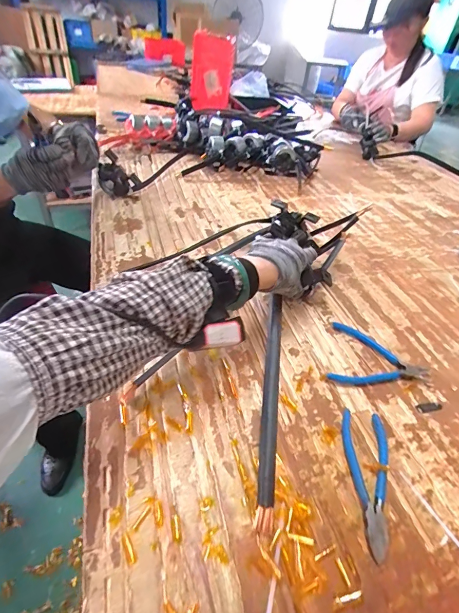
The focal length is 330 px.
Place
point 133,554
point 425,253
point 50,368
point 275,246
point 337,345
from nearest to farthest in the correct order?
point 50,368 < point 133,554 < point 275,246 < point 337,345 < point 425,253

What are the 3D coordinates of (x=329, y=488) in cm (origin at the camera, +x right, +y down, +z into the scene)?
(10.7, 19.5, 36.0)

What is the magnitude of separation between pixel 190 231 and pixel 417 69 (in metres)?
1.329

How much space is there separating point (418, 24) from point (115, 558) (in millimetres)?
1873

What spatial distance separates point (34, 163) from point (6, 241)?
0.440m

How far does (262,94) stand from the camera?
1.568m

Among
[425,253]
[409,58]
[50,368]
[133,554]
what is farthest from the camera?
[409,58]

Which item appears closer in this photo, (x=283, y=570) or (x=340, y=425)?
(x=283, y=570)

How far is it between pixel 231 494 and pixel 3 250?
0.944 m

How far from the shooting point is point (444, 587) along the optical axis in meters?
0.307

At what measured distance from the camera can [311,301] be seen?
58.9 cm

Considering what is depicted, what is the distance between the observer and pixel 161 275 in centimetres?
31.3

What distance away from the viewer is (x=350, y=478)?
368mm

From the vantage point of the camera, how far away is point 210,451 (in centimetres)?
37.5

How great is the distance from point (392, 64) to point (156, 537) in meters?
1.818

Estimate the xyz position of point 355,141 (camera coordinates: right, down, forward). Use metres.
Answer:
(0.492, -0.648, 1.324)

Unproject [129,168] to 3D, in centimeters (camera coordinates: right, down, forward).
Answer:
(-28.6, -39.3, 94.0)

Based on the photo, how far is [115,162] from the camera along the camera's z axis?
73.3cm

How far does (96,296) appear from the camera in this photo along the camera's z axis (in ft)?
0.932

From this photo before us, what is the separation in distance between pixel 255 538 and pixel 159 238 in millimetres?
548

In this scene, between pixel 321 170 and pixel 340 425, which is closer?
pixel 340 425

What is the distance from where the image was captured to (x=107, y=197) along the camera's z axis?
0.799m

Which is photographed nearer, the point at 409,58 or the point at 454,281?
the point at 454,281
